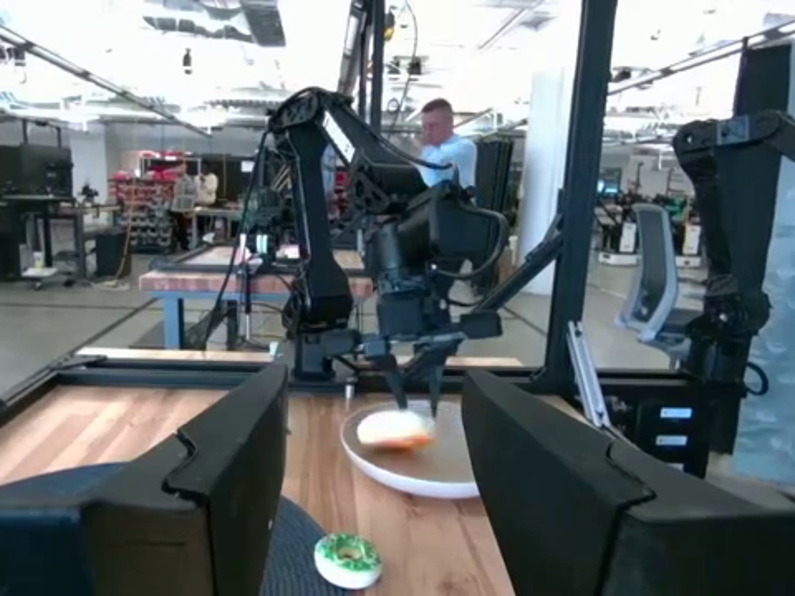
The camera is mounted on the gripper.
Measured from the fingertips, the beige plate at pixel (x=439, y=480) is 44.8cm away.
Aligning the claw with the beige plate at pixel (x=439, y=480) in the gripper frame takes 8.7cm right and 28.5cm down.
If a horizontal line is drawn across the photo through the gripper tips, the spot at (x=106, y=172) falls above it.
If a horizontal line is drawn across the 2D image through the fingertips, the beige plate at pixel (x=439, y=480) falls below it.
